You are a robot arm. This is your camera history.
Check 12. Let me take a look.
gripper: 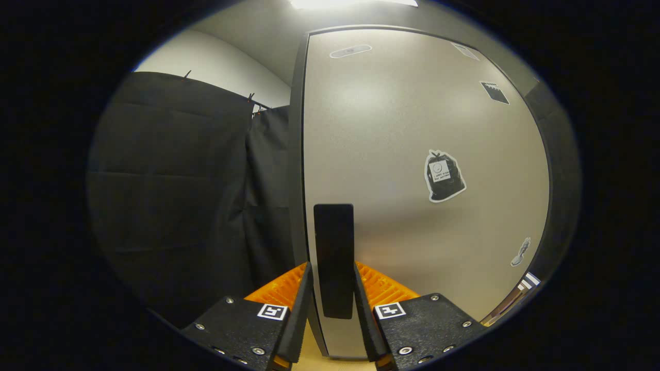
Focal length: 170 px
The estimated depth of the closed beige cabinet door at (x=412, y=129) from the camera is 135mm.
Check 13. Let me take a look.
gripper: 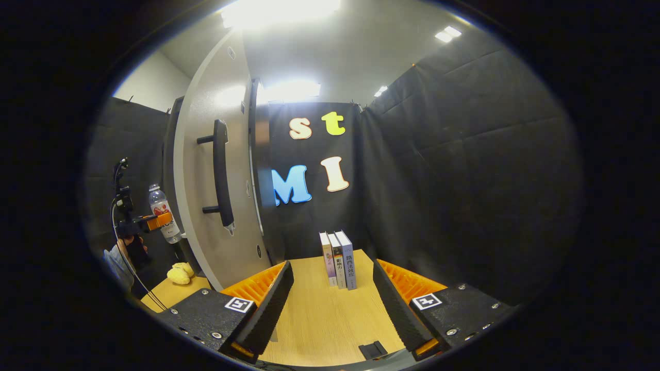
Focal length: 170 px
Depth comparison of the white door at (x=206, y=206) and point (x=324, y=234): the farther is point (x=324, y=234).
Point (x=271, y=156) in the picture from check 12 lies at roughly 560mm from the camera.
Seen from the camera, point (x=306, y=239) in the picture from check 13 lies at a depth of 985mm.
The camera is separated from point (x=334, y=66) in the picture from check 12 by 157mm.
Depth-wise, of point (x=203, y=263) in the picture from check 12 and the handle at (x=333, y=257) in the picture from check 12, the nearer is the handle at (x=333, y=257) in the picture from check 12.
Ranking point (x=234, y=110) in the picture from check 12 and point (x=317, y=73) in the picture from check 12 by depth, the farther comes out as point (x=234, y=110) in the picture from check 12.
